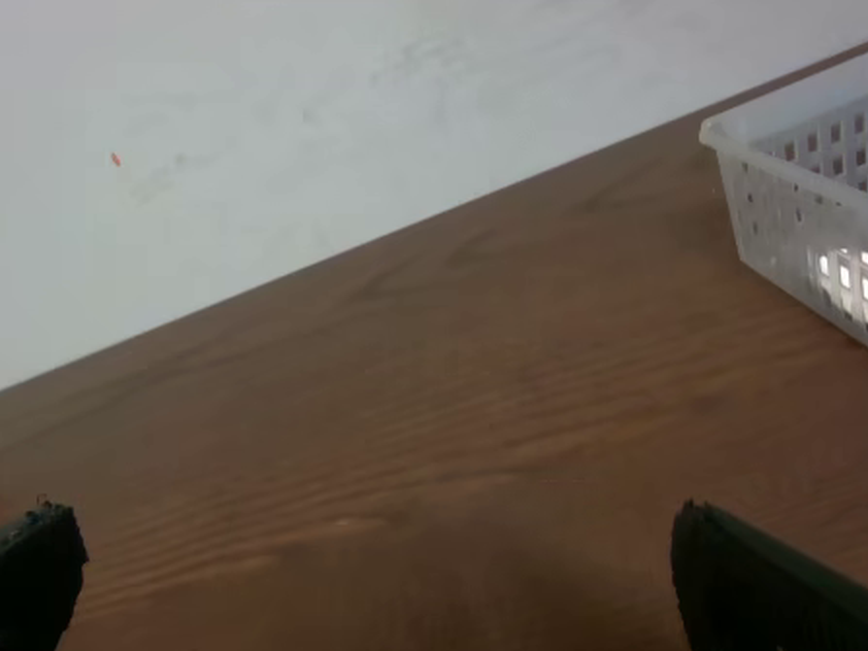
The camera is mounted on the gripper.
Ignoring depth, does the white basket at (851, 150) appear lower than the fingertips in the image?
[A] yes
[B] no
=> B
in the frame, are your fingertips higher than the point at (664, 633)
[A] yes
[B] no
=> A
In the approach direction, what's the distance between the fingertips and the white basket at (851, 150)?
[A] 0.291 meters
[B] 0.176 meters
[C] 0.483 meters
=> A
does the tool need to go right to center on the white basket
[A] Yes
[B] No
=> A
